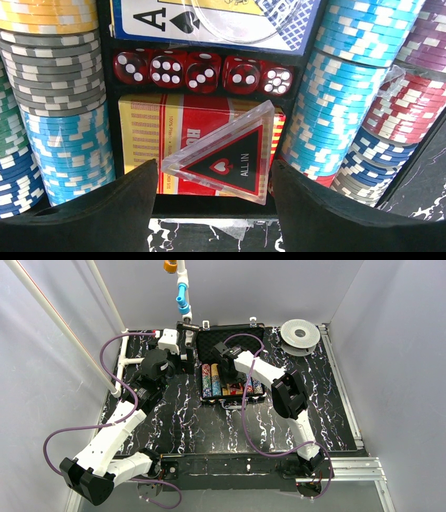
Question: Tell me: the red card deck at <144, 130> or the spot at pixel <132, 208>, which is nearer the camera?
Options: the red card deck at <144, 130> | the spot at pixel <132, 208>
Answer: the spot at pixel <132, 208>

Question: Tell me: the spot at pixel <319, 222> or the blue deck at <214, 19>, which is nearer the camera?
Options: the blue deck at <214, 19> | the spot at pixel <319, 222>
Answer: the spot at pixel <319, 222>

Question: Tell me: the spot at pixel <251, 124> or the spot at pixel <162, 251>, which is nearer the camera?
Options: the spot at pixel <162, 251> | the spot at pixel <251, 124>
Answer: the spot at pixel <251, 124>

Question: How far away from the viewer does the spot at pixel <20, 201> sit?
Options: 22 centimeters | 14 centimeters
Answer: 14 centimeters

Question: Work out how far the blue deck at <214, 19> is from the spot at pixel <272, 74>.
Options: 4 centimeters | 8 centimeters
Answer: 4 centimeters

